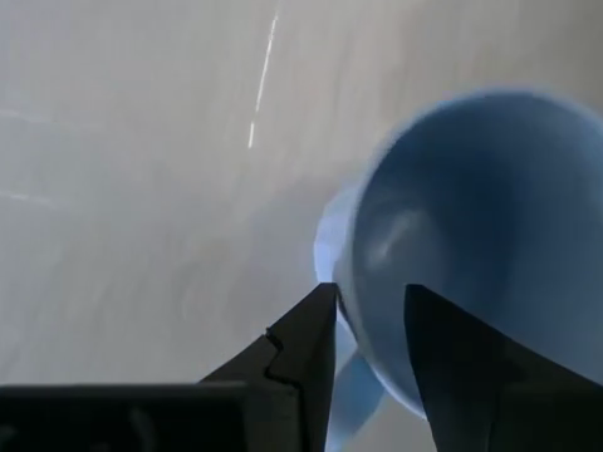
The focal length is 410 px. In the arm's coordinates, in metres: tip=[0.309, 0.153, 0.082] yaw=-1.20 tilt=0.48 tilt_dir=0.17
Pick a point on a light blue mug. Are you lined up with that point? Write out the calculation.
Light blue mug: pixel (500, 212)
Going straight down, the gripper lands at: (340, 291)
Error right in the image ≈ 0.054 m
Error up in the image ≈ 0.029 m
Image right, in the arm's axes = (cos(yaw), sin(yaw)) = (cos(-1.20), sin(-1.20)) = (0.362, -0.932)
Image up, in the arm's axes = (-sin(yaw), cos(yaw)) = (0.932, 0.362)
Move = error right × image right + error up × image up = 0.054 × (0.362, -0.932) + 0.029 × (0.932, 0.362) = (0.047, -0.040) m
New position = tip + move = (0.309, 0.153) + (0.047, -0.040) = (0.356, 0.113) m
Length of the move = √(0.047² + (-0.040)²) = 0.062 m
Lined up (within 0.02 m)? 0.062 ≥ 0.02, so no
